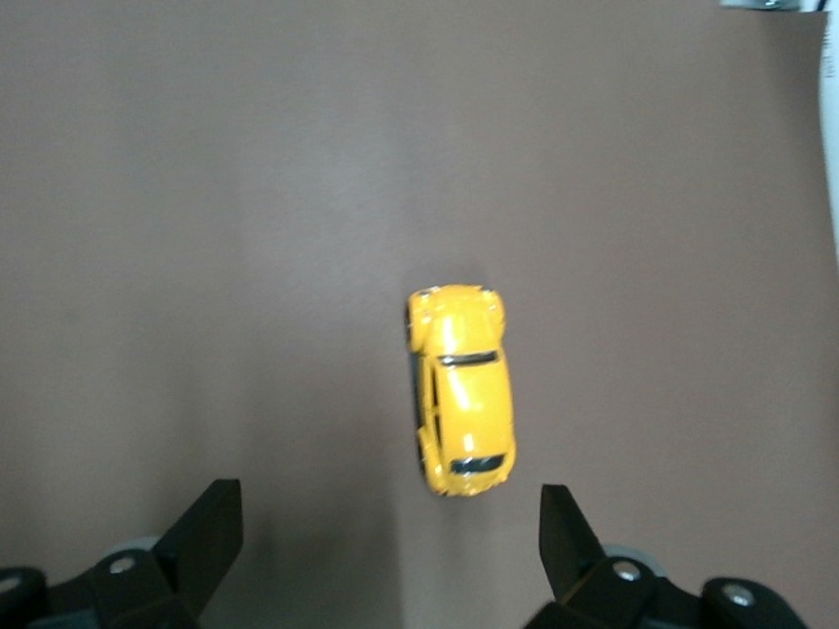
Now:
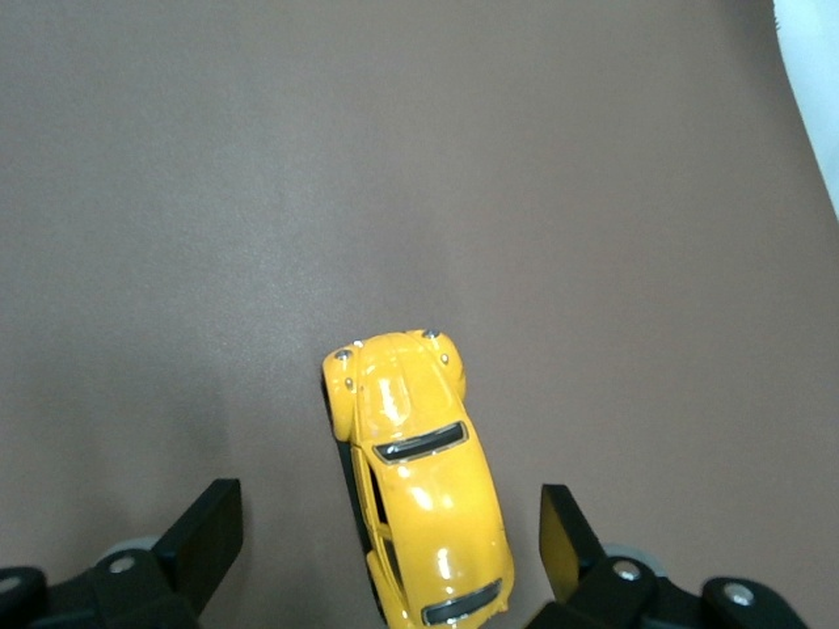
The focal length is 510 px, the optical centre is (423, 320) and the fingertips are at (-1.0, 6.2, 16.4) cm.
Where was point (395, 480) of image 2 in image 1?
[447, 378]
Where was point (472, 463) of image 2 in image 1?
[499, 379]
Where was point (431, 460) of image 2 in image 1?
[473, 370]
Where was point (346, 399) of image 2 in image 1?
[422, 324]
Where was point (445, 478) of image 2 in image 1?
[479, 384]
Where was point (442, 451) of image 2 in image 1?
[480, 366]
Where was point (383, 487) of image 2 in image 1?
[439, 382]
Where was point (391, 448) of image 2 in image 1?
[447, 359]
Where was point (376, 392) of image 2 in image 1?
[443, 323]
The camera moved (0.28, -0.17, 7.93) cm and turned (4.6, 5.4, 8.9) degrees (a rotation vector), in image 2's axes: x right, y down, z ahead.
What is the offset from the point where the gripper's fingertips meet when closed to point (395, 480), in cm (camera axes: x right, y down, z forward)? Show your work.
Same point in image 1: (447, 378)
Lens distortion: small
Without the rotation = (447, 378) rotated by (-4.6, -5.4, -8.9) degrees = (411, 419)
Disparity in y = 419 - 480 = -61 px
Pixels from centre = 419 - 320 = 99 px
Depth = (focal length * move down - pixels from centre * move ahead) / disparity = (510 * (-0.17) - 99 * 7.93) / (-61) = (-86.7 - 785.07) / (-61) = -871.77 / (-61) = 14.3 cm
Right of the camera = (x - centre x) * depth / focal length = (395 - 423) * 14.3 / 510 = -0.8 cm
Down from the camera = (y - centre y) * depth / focal length = (480 - 320) * 14.3 / 510 = 4.5 cm
From the fingertips = (right, down, depth) - fingertips = (-0.8, 4.5, 14.3) - (-1.0, 6.2, 16.4) = (0.2, -1.7, -2.1) cm
Would the fingertips close on that exact spot? no
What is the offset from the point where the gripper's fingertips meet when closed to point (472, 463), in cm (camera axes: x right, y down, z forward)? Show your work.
Same point in image 1: (499, 379)
Lens distortion: small
Without the rotation = (499, 379) rotated by (-4.6, -5.4, -8.9) degrees = (463, 411)
Disparity in y = 411 - 463 = -52 px
Pixels from centre = 411 - 320 = 91 px
Depth = (focal length * move down - pixels from centre * move ahead) / disparity = (510 * (-0.17) - 91 * 7.93) / (-52) = (-86.7 - 721.63) / (-52) = -808.33 / (-52) = 15.5 cm
Right of the camera = (x - centre x) * depth / focal length = (472 - 423) * 15.5 / 510 = 1.5 cm
Down from the camera = (y - centre y) * depth / focal length = (463 - 320) * 15.5 / 510 = 4.3 cm
From the fingertips = (right, down, depth) - fingertips = (1.5, 4.3, 15.5) - (-1.0, 6.2, 16.4) = (2.5, -1.9, -0.9) cm
Would the fingertips close on that exact spot? no
